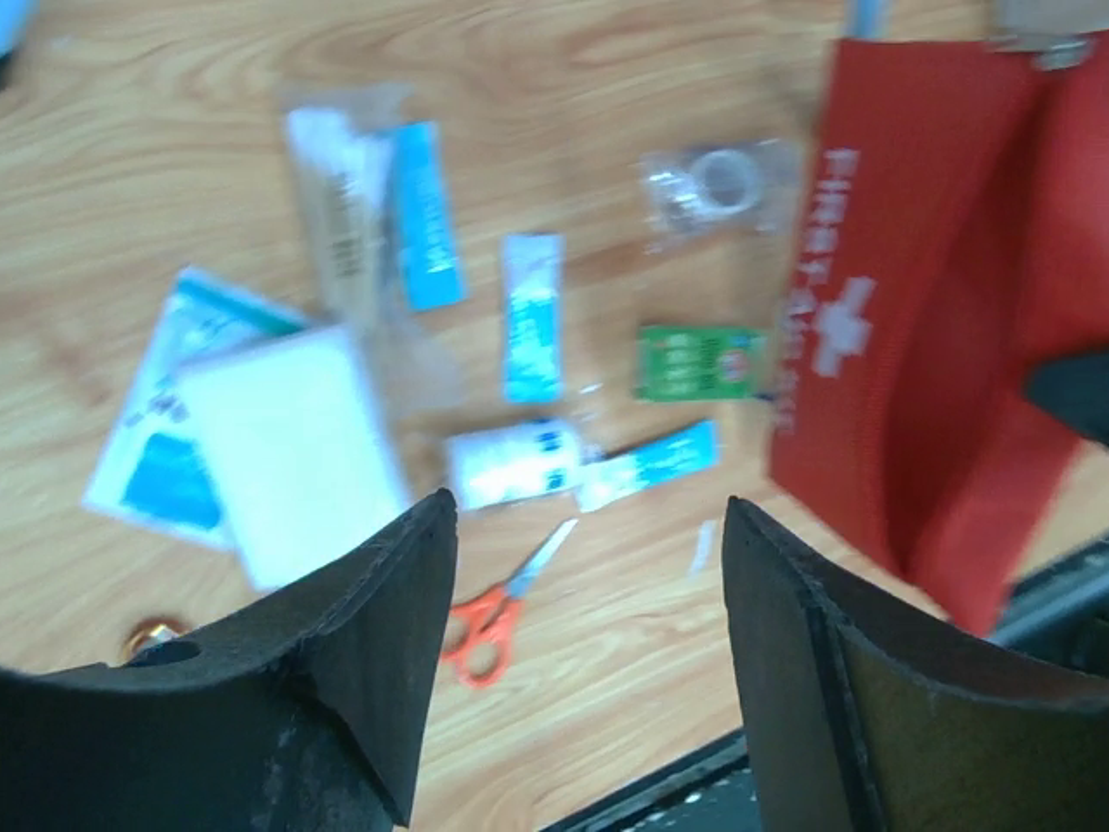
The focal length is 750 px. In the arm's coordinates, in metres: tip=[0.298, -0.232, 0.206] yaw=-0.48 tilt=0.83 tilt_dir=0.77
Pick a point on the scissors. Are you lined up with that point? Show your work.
Scissors: at (486, 614)
Where the gripper would land, going straight down: (439, 413)
Offset right in the picture ~ 0.022 m
Offset up in the picture ~ -0.096 m
Picture right, in the arm's axes = (cos(yaw), sin(yaw)) = (cos(-0.48), sin(-0.48)) = (0.887, -0.462)
Picture up, in the arm's axes = (-sin(yaw), cos(yaw)) = (0.462, 0.887)
Move = offset right * picture right + offset up * picture up = 0.022 * (0.887, -0.462) + (-0.096) * (0.462, 0.887) = (-0.025, -0.095) m
Goal = tip + move = (0.298, -0.232) + (-0.025, -0.095) = (0.273, -0.327) m
Length of the move = sqrt((-0.025)**2 + (-0.095)**2) = 0.098 m
Lined up (within 0.02 m)? 0.098 >= 0.02, so no
